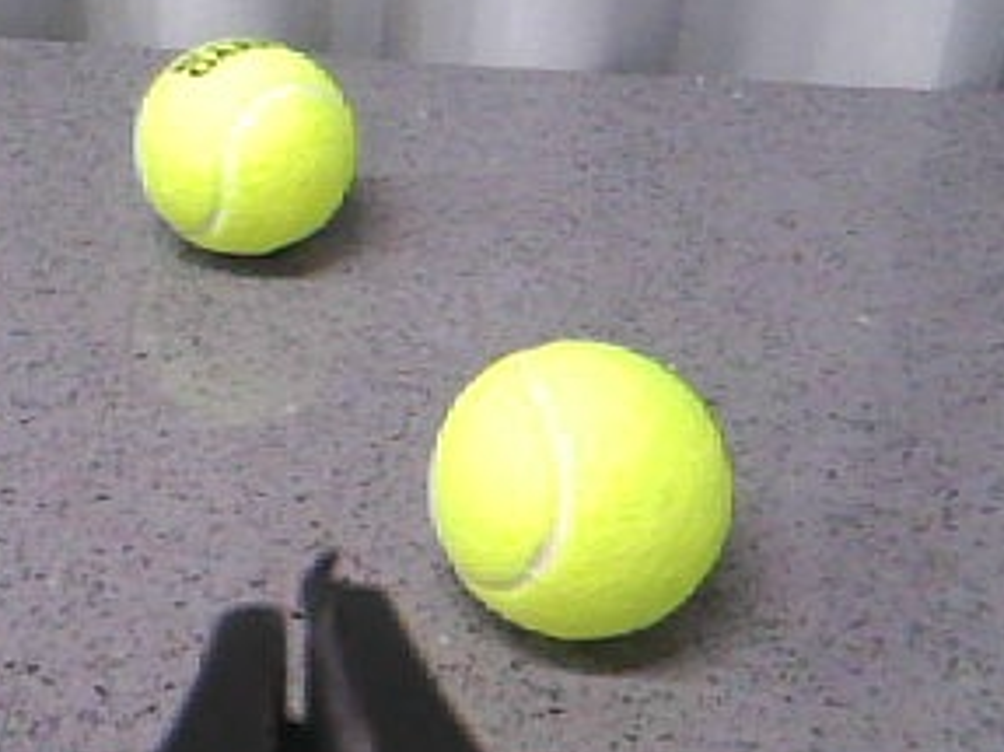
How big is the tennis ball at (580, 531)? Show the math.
Real size: about 6.5 cm
Opposite edges: (580, 341), (580, 638)
Size in pixels = 638 - 341 = 297 px
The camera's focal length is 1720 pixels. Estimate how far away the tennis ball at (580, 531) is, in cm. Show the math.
Depth = focal length * real size / size in pixels = 1720 * 6.5 / 297 = 37.6 cm
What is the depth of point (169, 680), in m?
0.383
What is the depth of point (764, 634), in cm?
40.1
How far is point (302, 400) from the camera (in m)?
0.476
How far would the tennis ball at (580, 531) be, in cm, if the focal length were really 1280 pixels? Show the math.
Depth = focal length * real size / size in pixels = 1280 * 6.5 / 297 = 28.0 cm
